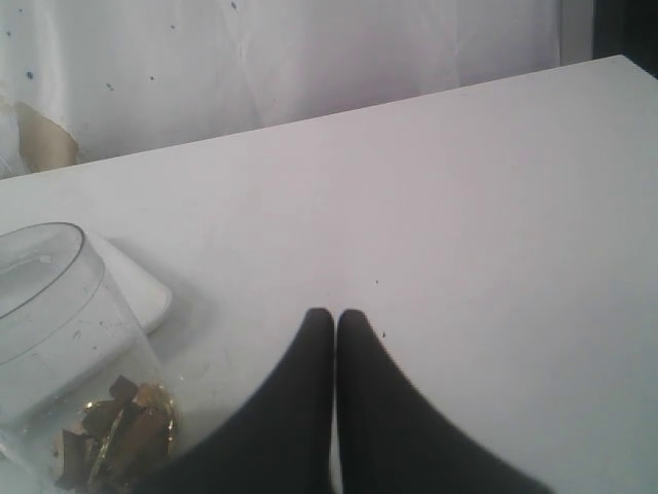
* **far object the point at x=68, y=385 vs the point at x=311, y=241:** point at x=311, y=241
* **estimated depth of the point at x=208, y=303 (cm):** 47.4
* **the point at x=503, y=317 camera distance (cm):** 37.0
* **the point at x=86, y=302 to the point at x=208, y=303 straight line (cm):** 21.9
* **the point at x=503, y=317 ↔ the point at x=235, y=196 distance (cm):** 39.4
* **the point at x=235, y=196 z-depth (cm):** 65.9
